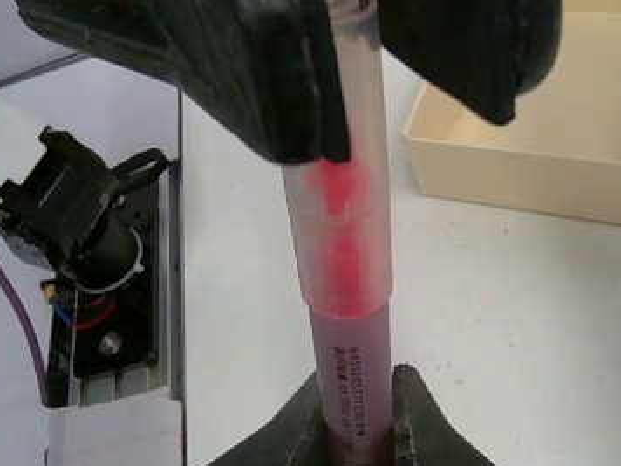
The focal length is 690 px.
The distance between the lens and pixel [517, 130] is 0.56 m.
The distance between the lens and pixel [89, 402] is 0.55 m.
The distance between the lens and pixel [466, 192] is 0.53 m.
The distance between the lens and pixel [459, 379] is 0.46 m.
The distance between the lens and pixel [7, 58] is 0.82 m.
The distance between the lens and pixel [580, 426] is 0.41 m.
